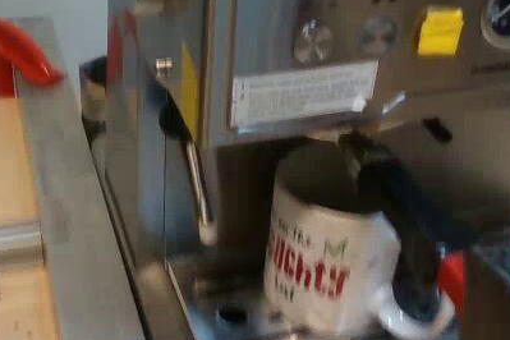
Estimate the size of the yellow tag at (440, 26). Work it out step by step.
Real size: about 2.3 cm
Endpoints: (439, 56), (441, 7)
Size in the image = sqrt((441 - 439)^2 + (56 - 7)^2) = 49 px
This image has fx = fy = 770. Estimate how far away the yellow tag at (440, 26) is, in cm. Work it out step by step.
Distance from the camera = focal length * real size / size in the image = 770 * 2.3 / 49 = 36.1 cm
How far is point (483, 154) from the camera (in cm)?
56.8
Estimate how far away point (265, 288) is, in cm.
50.4
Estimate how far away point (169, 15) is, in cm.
37.3
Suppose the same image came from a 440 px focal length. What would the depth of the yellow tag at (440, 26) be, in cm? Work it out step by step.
Distance from the camera = focal length * real size / size in the image = 440 * 2.3 / 49 = 20.7 cm
